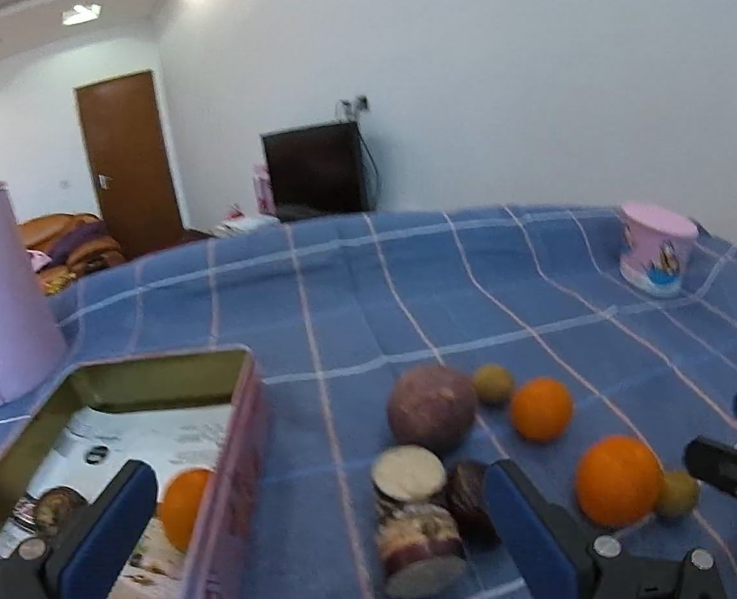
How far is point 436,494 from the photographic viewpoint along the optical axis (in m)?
0.148

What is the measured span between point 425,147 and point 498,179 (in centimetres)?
33.9

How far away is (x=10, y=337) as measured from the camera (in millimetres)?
262

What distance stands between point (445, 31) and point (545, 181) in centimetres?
63.8

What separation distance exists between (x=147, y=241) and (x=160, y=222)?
0.251 m

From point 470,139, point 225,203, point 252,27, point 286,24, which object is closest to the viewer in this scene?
point 470,139

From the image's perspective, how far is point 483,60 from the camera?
1.123 meters

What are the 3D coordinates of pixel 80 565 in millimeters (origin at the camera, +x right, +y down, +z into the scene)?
(-55, 51, 48)

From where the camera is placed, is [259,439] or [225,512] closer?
[225,512]

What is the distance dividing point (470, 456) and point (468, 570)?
69 millimetres

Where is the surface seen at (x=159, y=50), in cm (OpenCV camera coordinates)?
(-210.0, -280.4, 322.3)

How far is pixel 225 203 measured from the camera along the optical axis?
3.131m

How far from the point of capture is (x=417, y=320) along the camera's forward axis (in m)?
0.341

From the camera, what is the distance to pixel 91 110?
298.2 cm

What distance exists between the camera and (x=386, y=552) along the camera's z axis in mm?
128

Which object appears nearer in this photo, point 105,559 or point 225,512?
point 105,559

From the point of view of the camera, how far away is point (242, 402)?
7.31 inches

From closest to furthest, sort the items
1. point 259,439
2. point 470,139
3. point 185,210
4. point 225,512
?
point 225,512
point 259,439
point 470,139
point 185,210

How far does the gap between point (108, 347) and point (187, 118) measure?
363.2 cm

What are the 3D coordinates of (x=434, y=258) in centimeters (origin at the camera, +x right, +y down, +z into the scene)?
(7.0, -4.5, 41.7)

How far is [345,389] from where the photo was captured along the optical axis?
0.845 ft

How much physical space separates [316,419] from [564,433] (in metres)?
0.153

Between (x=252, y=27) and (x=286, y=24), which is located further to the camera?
(x=252, y=27)
